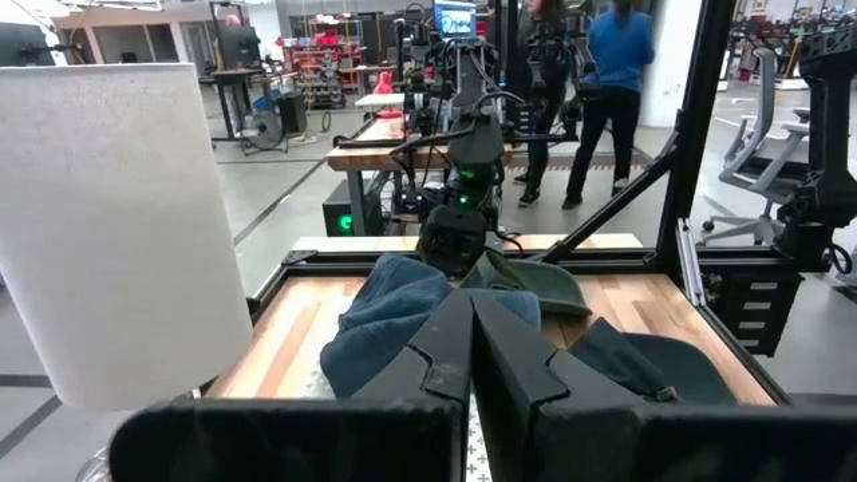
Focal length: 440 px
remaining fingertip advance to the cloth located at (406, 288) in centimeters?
30.0
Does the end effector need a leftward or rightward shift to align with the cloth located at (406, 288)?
left
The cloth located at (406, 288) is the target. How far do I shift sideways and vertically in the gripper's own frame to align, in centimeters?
3.7 to the left, 13.5 down
